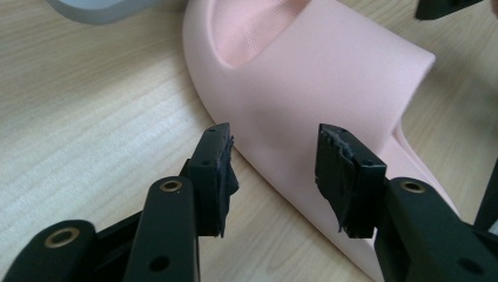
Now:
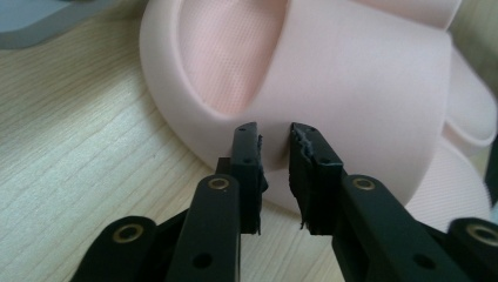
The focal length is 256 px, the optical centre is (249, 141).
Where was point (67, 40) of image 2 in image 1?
[130, 22]
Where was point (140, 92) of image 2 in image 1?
[181, 69]
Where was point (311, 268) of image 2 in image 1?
[308, 237]
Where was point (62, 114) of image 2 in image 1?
[121, 77]
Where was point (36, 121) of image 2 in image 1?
[101, 79]
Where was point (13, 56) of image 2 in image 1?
[91, 30]
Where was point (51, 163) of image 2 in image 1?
[108, 112]
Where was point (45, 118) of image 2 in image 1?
[108, 77]
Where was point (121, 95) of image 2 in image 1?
[166, 69]
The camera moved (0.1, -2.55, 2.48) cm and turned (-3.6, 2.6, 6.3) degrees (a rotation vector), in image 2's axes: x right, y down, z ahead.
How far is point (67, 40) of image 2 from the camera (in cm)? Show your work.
Match in image 1: (130, 22)
Lens distortion: small
Corrected for the turn = (130, 22) rotated by (3.6, -2.6, -6.3) degrees = (98, 14)
Shift in x = 98 - 67 = 31 px
Pixels from centre = 98 - 249 = -151 px
Depth = (focal length * move right - pixels from centre * move ahead) / shift = (256 * 0.1 - (-151) * 2.48) / 31 = (25.6 - (-374.48)) / 31 = 400.08 / 31 = 12.9 cm
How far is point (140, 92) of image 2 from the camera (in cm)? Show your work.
Match in image 1: (181, 69)
Lens distortion: small
Corrected for the turn = (181, 69) rotated by (3.6, -2.6, -6.3) degrees = (158, 59)
Shift in y = 59 - 92 = -33 px
Pixels from centre = 59 - 141 = -82 px
Depth = (focal length * move down - pixels from centre * move ahead) / shift = (256 * (-2.55) - (-82) * 2.48) / (-33) = (-652.8 - (-203.36)) / (-33) = -449.44 / (-33) = 13.6 cm
